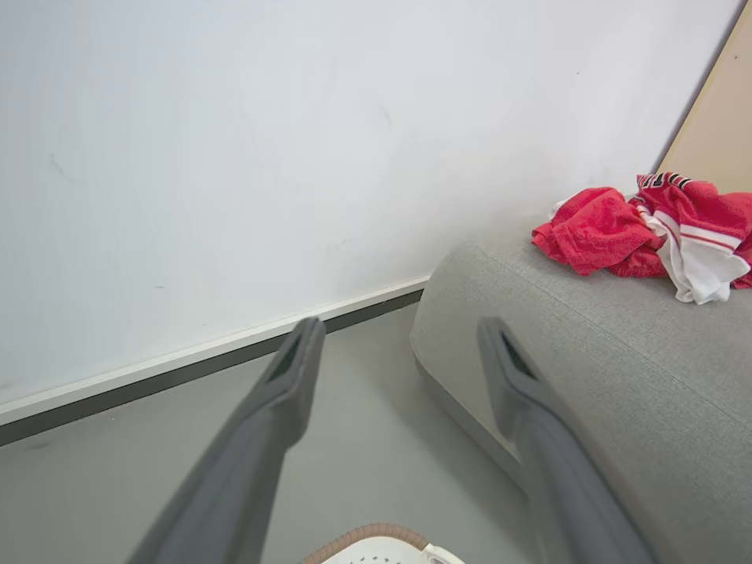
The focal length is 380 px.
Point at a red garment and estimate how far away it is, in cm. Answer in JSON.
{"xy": [597, 236], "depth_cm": 44.4}
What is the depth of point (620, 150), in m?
1.190
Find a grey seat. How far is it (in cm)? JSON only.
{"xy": [725, 394], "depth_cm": 36.1}
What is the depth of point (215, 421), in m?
0.586
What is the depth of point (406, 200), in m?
0.728
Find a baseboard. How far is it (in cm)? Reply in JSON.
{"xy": [238, 347], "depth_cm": 64.8}
